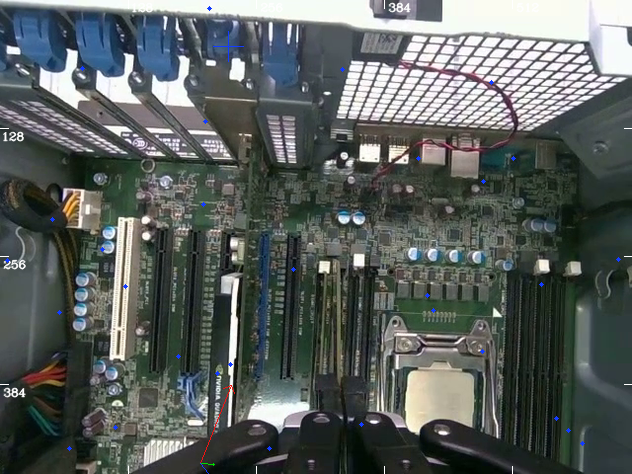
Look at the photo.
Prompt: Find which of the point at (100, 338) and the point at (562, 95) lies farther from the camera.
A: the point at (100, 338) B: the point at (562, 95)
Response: A

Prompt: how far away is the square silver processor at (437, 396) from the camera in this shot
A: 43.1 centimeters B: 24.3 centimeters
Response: B

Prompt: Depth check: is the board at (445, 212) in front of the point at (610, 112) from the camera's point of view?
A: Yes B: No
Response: B

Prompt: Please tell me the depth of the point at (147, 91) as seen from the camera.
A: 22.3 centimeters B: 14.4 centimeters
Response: B

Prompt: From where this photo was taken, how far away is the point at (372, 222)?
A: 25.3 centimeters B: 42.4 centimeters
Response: A

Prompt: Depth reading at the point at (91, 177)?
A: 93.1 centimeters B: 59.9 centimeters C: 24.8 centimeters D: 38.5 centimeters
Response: C

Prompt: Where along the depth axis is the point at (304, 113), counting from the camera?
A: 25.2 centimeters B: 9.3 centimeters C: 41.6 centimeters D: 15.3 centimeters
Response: D

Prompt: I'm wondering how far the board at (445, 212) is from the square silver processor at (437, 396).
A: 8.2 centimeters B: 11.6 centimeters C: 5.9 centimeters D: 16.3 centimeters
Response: B

